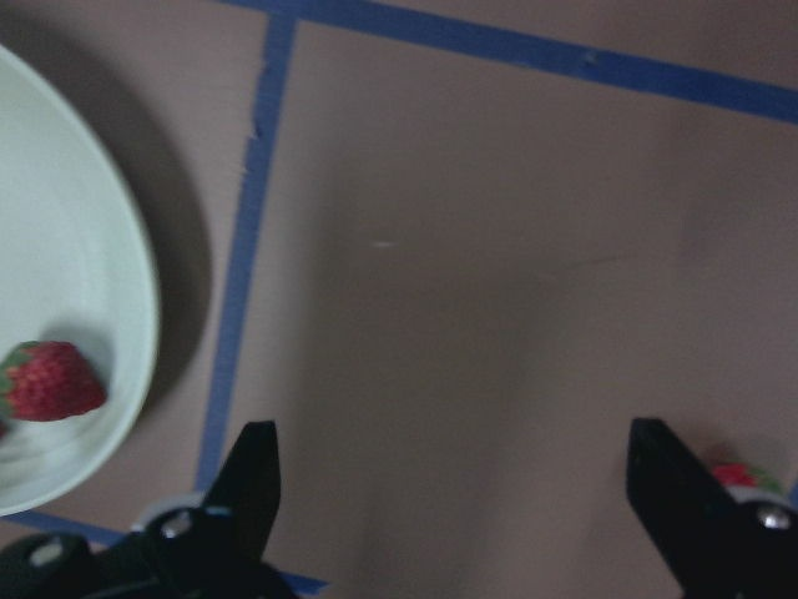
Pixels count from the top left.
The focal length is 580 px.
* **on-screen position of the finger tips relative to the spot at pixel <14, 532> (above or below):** above
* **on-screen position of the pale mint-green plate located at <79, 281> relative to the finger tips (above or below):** above
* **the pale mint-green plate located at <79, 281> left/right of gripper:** left
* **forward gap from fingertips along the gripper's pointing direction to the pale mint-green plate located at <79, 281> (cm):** 6.5
